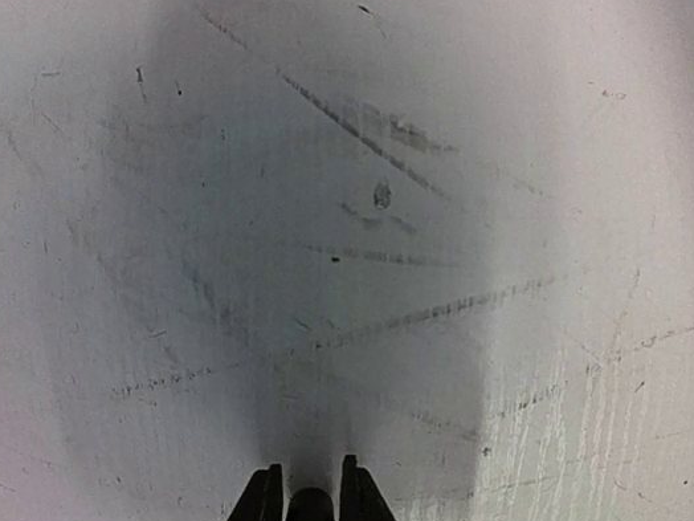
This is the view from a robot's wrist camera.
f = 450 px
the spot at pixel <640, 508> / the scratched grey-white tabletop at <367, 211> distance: 121 millimetres.
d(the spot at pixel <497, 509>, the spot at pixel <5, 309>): 142 millimetres.
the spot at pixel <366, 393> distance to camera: 99 millimetres.
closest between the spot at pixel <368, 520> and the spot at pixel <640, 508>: The spot at pixel <368, 520>.
